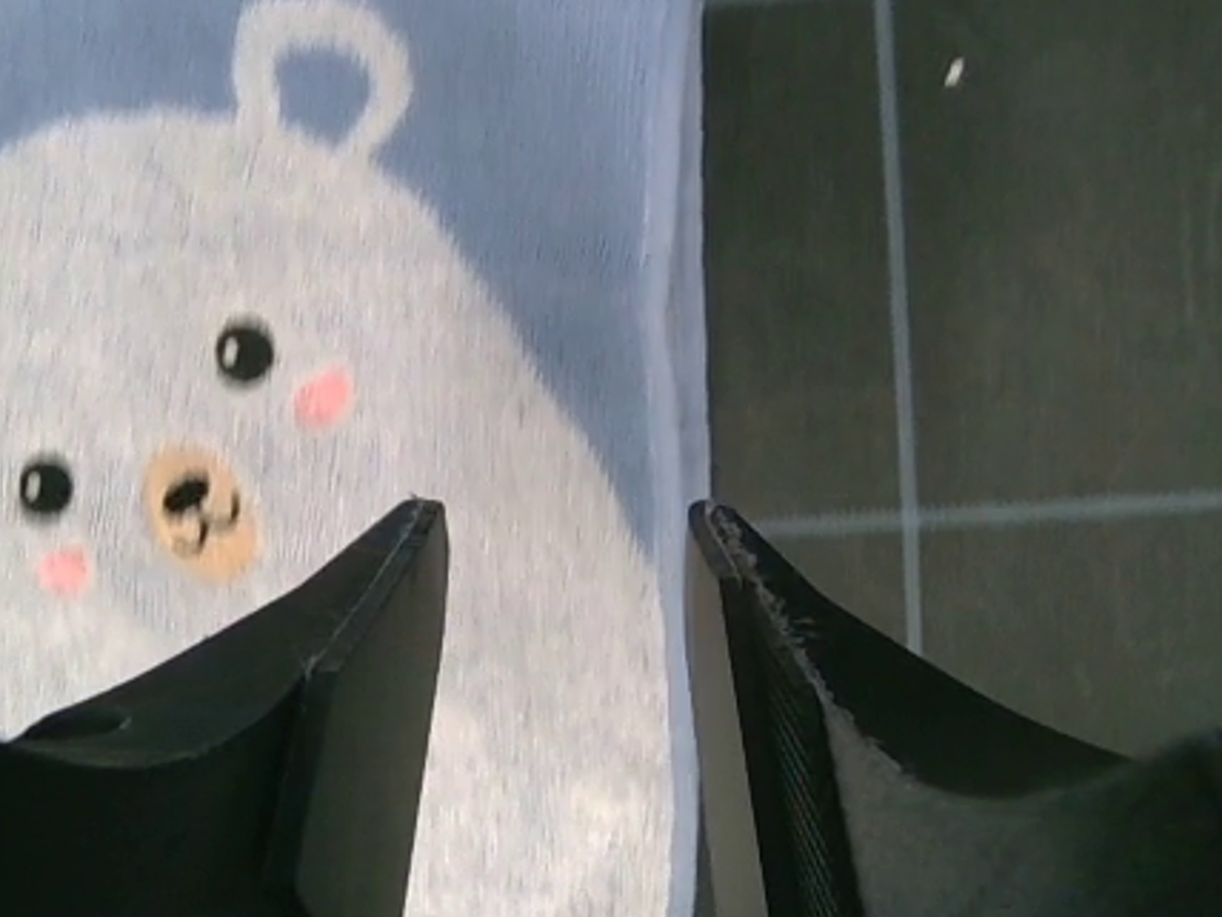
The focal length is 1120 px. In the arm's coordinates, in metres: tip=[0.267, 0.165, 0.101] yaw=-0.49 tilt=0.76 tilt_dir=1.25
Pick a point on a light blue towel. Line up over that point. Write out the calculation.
Light blue towel: pixel (92, 284)
Going straight down, the gripper lands at: (634, 438)
Offset right in the image: about -0.117 m
Offset up in the image: about 0.030 m
Image right, in the arm's axes = (cos(yaw), sin(yaw)) = (cos(-0.49), sin(-0.49)) = (0.882, -0.471)
Image up, in the arm's axes = (-sin(yaw), cos(yaw)) = (0.471, 0.882)
Move = offset right * image right + offset up * image up = -0.117 * (0.882, -0.471) + 0.030 * (0.471, 0.882) = (-0.089, 0.082) m
Target = tip + move = (0.267, 0.165) + (-0.089, 0.082) = (0.178, 0.247) m
Length of the move = sqrt((-0.089)^2 + 0.082^2) = 0.121 m
Already lined up (within 0.02 m)? 0.121 >= 0.02, so no
